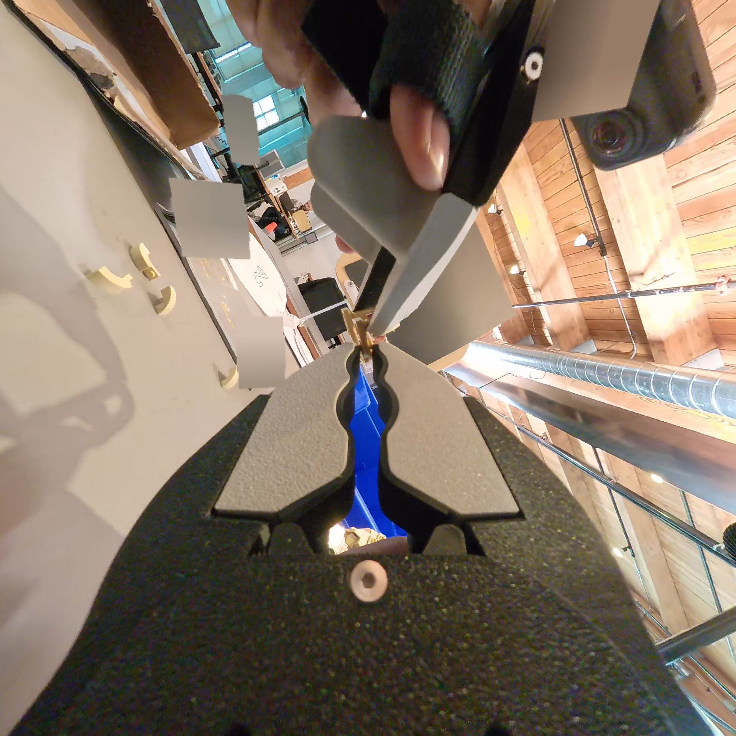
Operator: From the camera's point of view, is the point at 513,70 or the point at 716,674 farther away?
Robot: the point at 716,674
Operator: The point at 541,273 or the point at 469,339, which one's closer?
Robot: the point at 469,339
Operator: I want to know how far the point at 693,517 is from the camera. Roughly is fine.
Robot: approximately 3.3 meters
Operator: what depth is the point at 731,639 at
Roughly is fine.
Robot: approximately 3.6 meters
